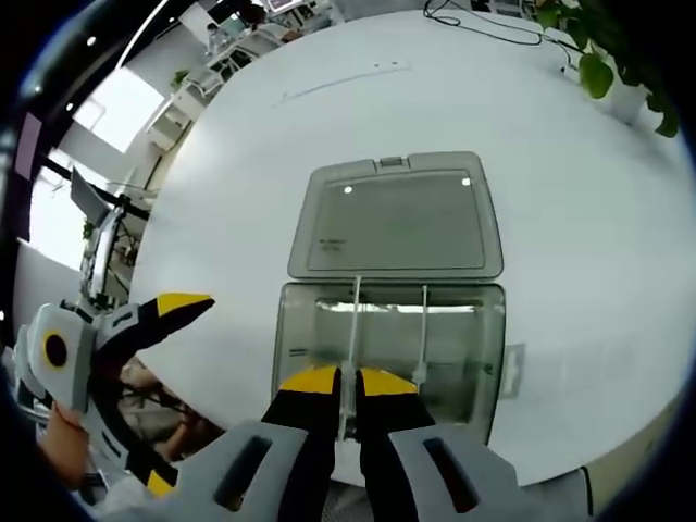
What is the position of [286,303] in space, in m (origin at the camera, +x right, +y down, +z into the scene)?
(-0.048, 0.029, 0.171)

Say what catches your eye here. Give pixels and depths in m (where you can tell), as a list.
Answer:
- open box (280,339): 0.163 m
- long clear divider (355,322)

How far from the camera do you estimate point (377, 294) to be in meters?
0.172

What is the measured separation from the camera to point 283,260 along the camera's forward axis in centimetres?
23.9

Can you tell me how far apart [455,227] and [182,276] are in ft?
1.292

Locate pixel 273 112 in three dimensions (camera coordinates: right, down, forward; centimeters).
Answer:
(-14.6, -29.9, 35.8)

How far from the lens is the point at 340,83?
31.4 cm

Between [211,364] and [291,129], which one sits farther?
[291,129]

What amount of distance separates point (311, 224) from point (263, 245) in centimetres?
8.7

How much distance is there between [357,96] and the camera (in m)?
0.284

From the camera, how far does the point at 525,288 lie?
147mm

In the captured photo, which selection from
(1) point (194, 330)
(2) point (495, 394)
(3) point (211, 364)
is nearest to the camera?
(2) point (495, 394)

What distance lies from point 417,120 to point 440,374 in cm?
27.3

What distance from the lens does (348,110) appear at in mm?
279

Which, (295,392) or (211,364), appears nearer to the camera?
(295,392)

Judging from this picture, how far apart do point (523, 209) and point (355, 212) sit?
15.9 centimetres

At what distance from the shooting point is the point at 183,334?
10.90 inches

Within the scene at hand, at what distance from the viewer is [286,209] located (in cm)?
25.8
